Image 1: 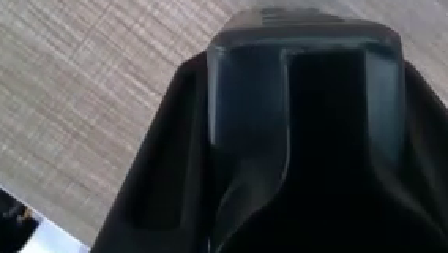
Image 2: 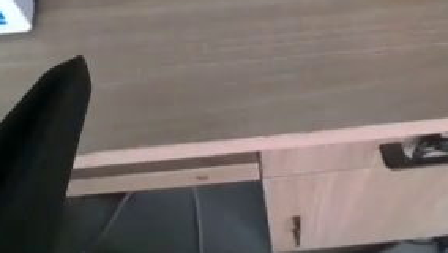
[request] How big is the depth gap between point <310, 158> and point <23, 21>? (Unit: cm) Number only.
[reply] 6.7
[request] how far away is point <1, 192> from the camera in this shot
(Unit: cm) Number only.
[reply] 8.6
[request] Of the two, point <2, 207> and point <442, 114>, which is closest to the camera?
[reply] point <2, 207>
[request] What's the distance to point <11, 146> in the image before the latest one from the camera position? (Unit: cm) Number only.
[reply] 20.2
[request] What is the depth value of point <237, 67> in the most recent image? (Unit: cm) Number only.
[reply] 41.5
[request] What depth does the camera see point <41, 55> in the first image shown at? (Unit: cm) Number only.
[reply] 19.3
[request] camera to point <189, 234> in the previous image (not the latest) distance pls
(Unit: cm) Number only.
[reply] 8.0
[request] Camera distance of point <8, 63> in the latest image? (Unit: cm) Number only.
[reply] 43.0
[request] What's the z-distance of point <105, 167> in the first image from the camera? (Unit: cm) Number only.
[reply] 20.3
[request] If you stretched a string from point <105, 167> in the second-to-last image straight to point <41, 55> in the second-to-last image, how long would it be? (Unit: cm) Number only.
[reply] 4.8
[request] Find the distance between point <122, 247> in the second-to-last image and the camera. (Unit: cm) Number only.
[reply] 7.9
